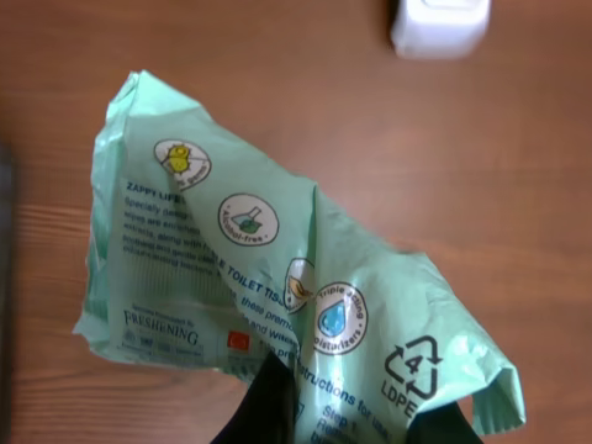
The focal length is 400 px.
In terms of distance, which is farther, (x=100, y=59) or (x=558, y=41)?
(x=558, y=41)

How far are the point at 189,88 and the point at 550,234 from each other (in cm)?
44.3

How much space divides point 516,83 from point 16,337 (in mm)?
606

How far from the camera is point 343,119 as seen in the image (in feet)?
1.447

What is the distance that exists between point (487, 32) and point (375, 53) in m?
0.141

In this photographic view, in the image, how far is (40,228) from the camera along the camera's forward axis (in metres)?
0.421

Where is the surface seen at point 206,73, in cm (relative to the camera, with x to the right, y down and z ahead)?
(-9.4, -15.8, 43.5)

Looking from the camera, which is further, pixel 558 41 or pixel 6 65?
pixel 558 41

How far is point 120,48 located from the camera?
1.413ft

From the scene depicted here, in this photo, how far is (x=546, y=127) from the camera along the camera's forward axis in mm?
454

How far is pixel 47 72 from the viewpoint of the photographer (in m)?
0.426

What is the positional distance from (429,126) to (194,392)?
0.386 meters

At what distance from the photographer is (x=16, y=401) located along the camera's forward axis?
0.415 m

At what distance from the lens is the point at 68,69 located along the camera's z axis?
1.402 feet

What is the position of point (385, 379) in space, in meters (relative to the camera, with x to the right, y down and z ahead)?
(0.015, 0.027, 0.068)

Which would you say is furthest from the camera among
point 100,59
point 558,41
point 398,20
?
point 558,41

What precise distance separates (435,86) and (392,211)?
153mm

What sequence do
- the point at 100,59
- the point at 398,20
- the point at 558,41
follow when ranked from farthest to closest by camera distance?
the point at 558,41, the point at 100,59, the point at 398,20

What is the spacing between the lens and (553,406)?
44.5cm

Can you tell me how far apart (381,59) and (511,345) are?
36.2 cm

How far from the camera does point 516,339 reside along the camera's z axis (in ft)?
1.459

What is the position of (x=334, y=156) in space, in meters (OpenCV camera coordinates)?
(0.043, -0.072, 0.439)
